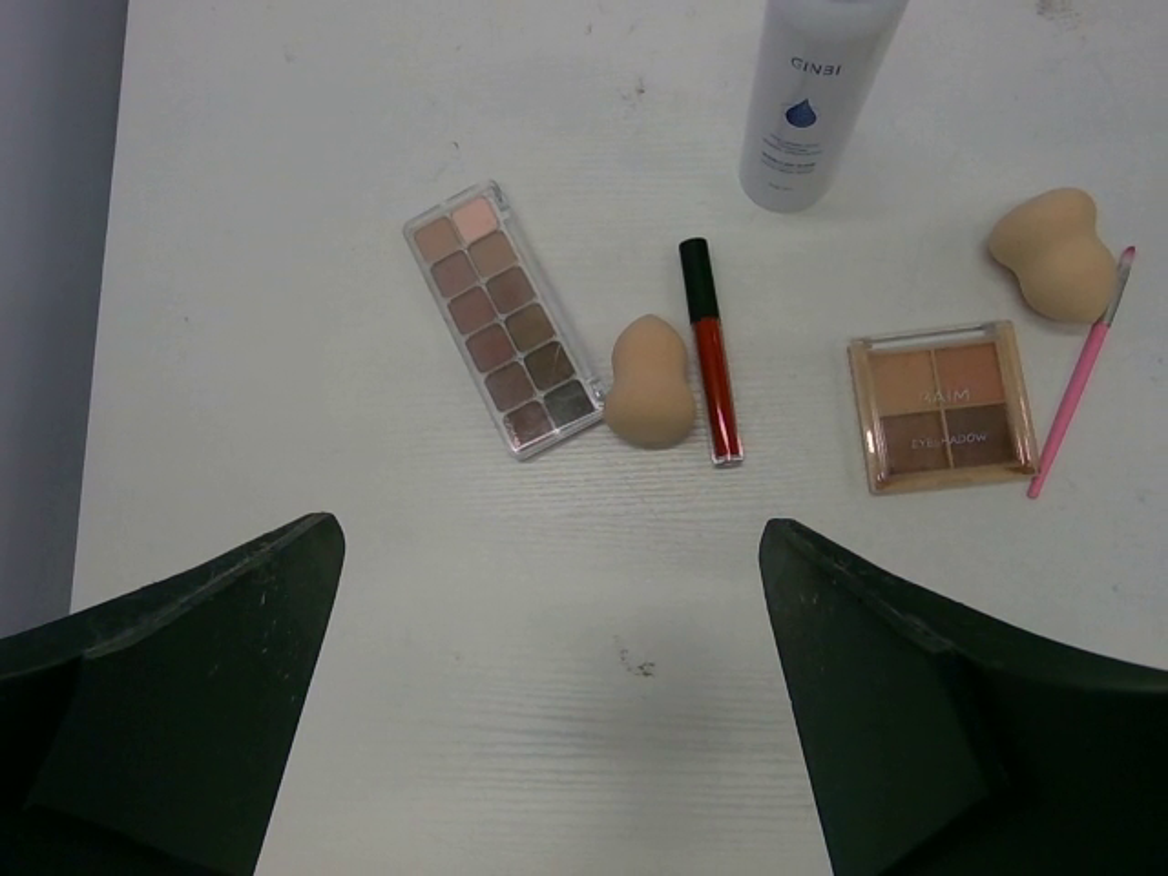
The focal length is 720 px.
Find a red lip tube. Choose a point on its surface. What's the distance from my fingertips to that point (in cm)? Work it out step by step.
Where the fingertips would meet: pixel (549, 531), depth ~ 14.9 cm
Red lip tube: pixel (727, 455), depth ~ 30.8 cm
Forward = object depth - fingertip depth = 30.8 - 14.9 = 15.9 cm
Right of the fingertips ~ 7.0 cm
Down from the fingertips ~ -1.5 cm
Distance = sqrt(forward**2 + right**2 + down**2) = sqrt(15.9**2 + 7.0**2 + (-1.5)**2) = 17.4 cm
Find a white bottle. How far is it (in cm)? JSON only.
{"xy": [825, 46], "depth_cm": 21.9}
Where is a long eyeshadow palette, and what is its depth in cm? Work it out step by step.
Location: (537, 382)
Opposite edges: (458, 345), (553, 295)
Size in pixels = sqrt((553 - 458)**2 + (345 - 295)**2) = 107 px
Actual size ~ 5.1 cm
Distance from the camera = focal length * actual size / size in pixels = 720 * 5.1 / 107 = 34.3 cm
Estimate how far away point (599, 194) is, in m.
0.341
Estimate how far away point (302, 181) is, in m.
0.365
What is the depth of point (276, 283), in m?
0.359
